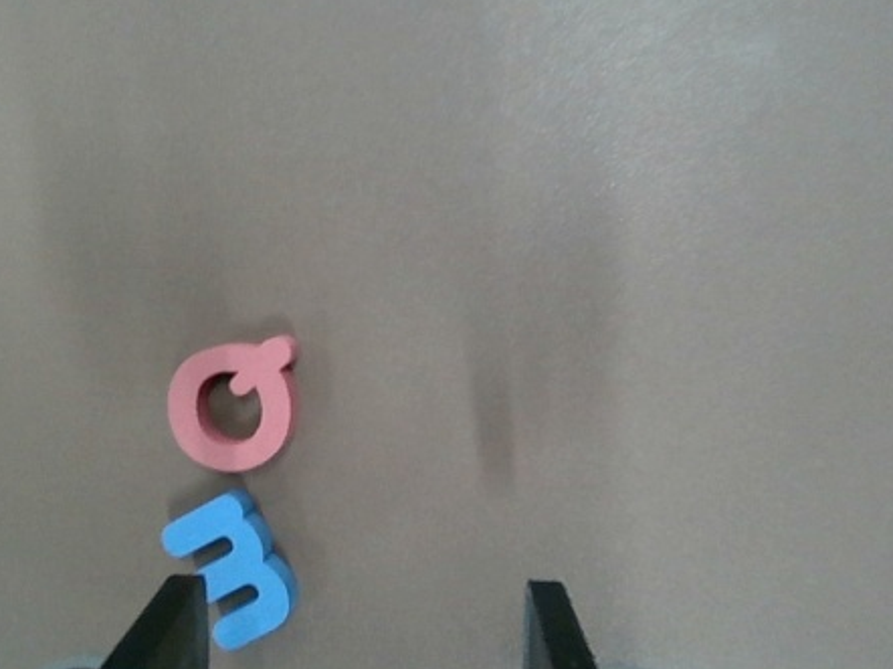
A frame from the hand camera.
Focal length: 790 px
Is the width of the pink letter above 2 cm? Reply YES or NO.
YES

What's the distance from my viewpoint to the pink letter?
19.7 cm

